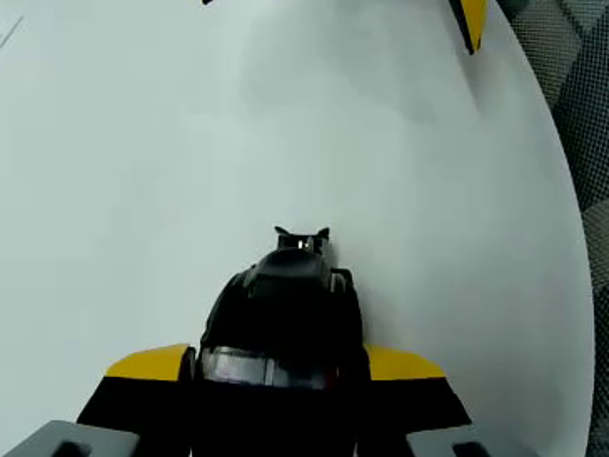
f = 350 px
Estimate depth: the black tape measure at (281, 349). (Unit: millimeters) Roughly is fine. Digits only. 82
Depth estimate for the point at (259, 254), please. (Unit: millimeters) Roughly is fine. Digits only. 183
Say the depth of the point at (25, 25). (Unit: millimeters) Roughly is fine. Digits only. 306
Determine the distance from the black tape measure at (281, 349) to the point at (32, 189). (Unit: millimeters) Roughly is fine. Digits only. 241
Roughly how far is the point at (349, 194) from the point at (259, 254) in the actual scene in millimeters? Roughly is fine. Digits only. 58
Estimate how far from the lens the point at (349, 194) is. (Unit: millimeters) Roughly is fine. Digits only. 190
